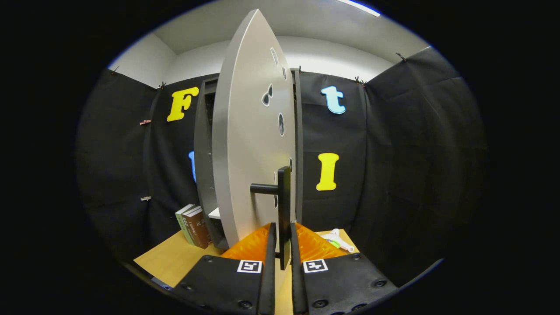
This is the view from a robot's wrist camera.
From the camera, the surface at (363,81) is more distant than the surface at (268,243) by 82.4 cm.
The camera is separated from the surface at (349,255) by 6.4 cm.
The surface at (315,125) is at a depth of 94.7 cm.
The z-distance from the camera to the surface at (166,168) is 80.7 cm.
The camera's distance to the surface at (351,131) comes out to 96.0 cm.
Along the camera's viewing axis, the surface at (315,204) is 100.4 cm out.
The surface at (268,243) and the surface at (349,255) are 6.5 cm apart.
